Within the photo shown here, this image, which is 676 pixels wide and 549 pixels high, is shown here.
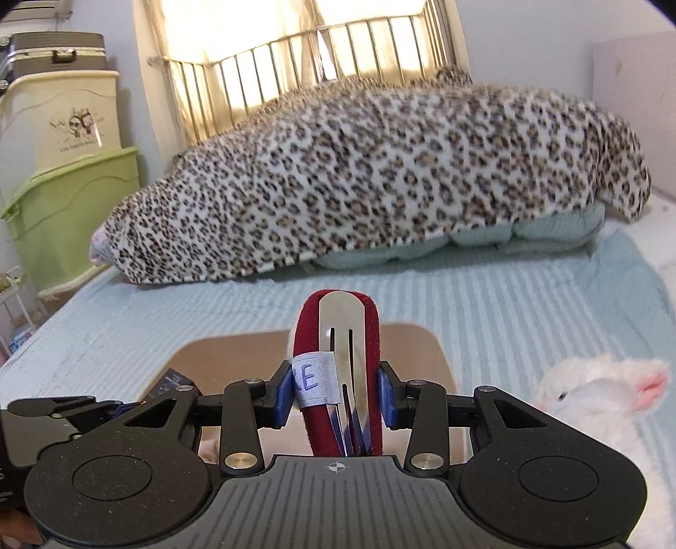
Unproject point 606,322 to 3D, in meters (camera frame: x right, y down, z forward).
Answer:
(0.427, 0.040, 0.363)

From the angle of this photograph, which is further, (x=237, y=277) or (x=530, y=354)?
(x=237, y=277)

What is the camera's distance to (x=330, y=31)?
1350mm

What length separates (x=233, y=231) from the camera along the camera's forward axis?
25.64 inches

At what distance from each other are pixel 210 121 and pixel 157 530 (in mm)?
2070

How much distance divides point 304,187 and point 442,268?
0.312 metres

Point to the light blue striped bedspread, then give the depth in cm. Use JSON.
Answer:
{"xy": [507, 304], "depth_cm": 46.1}

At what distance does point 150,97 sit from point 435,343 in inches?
65.78

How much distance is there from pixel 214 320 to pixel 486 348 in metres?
0.491

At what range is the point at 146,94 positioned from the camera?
1.096 meters

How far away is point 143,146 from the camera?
48.16 inches

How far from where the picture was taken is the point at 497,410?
75 mm

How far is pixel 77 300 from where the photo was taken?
828 millimetres

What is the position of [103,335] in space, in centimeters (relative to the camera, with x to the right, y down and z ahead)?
(-55.7, 9.3, 60.5)

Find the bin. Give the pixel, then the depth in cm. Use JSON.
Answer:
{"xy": [418, 338], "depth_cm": 30.4}

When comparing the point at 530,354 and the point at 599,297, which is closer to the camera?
the point at 530,354

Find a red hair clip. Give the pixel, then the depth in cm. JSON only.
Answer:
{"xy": [344, 338], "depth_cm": 12.6}

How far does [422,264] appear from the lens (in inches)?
25.26

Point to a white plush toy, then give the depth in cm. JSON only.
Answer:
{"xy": [592, 393], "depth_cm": 16.3}

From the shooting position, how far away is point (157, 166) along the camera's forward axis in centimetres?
128.5

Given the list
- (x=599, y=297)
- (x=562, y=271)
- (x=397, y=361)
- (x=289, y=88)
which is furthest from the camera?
(x=289, y=88)
